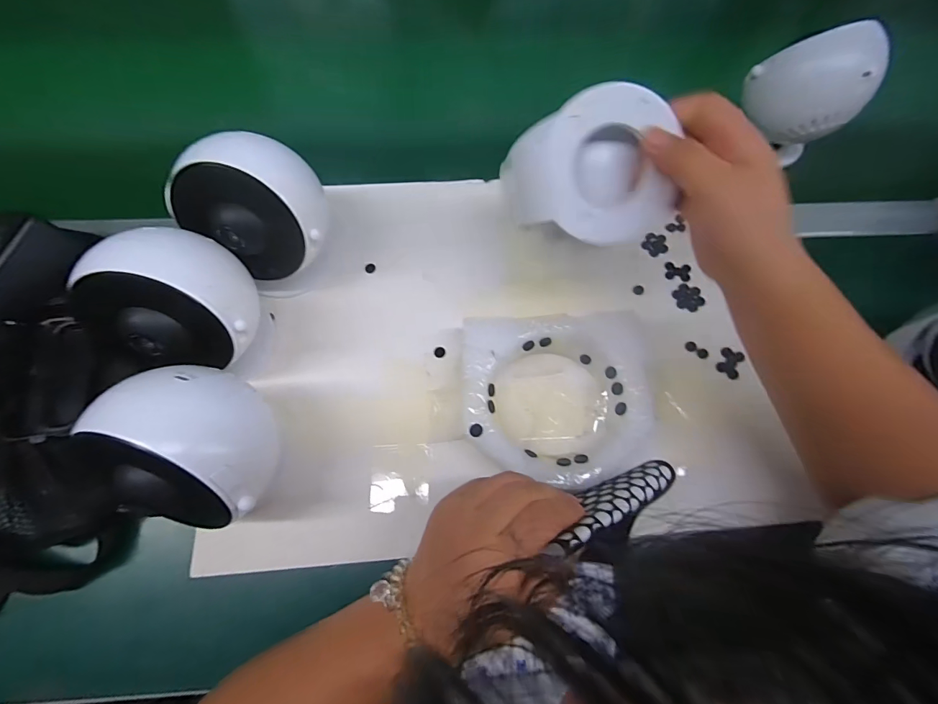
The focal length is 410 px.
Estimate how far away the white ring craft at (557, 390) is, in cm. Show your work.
Opposite edges: (463, 401), (653, 401)
Real span ~ 15.4 cm
Apparent span = 653 - 463 = 190 px
Distance from the camera = focal length * real span / apparent span = 410 * 15.4 / 190 = 33.2 cm
